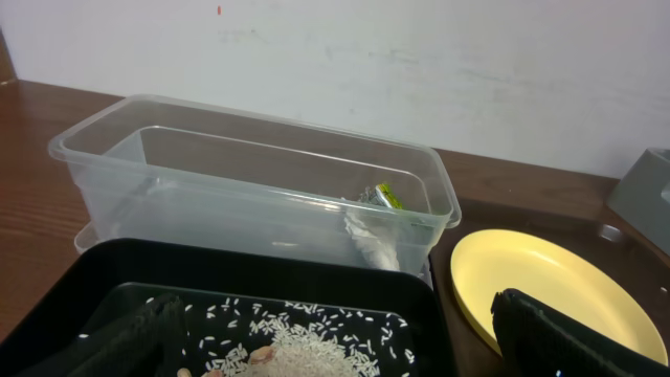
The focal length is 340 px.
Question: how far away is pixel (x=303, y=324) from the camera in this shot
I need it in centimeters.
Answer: Pixel (x=303, y=324) sits about 27 centimeters away.

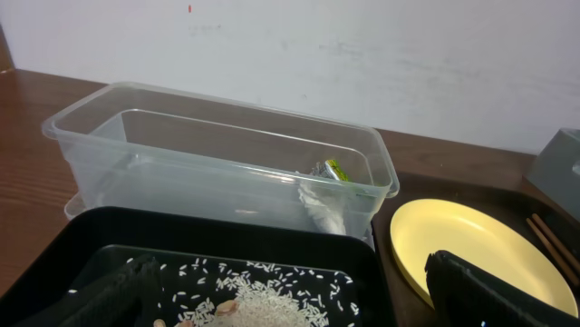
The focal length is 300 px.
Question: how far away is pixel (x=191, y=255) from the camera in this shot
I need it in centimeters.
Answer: Pixel (x=191, y=255) sits about 28 centimeters away.

